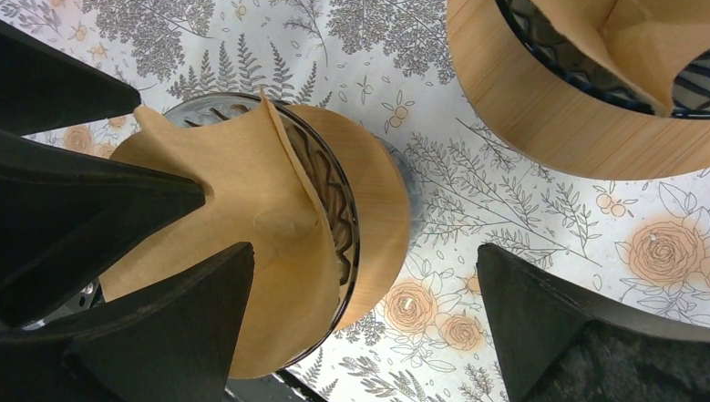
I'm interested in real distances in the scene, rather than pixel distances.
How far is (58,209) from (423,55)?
0.789ft

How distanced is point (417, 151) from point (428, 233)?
0.06 m

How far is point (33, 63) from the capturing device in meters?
0.17

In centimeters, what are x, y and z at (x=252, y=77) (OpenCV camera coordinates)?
(-8.5, -10.2, 33.0)

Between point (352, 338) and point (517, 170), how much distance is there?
0.18 meters

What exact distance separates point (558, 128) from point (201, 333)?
12.7 centimetres

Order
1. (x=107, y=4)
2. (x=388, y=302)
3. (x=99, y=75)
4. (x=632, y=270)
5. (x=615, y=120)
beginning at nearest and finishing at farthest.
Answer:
1. (x=615, y=120)
2. (x=99, y=75)
3. (x=632, y=270)
4. (x=388, y=302)
5. (x=107, y=4)

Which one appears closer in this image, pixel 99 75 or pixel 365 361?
pixel 99 75

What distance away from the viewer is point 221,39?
338 mm

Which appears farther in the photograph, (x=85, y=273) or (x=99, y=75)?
(x=99, y=75)

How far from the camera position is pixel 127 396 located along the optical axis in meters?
0.07

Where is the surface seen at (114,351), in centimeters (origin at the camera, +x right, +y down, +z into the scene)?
(-4.2, 2.6, 6.9)

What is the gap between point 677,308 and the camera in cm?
24.2

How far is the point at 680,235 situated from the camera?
0.786 ft

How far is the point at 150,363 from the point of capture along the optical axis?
8.1cm

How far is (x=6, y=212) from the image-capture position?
0.11m

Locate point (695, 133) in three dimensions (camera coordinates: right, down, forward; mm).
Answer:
(107, -21, 119)

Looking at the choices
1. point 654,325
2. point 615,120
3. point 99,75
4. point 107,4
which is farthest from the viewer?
point 107,4

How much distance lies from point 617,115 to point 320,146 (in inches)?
3.89

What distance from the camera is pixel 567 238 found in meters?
0.26

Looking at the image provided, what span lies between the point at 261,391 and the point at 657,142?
338mm

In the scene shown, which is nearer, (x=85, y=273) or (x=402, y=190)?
(x=85, y=273)

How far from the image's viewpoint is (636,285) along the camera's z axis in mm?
249
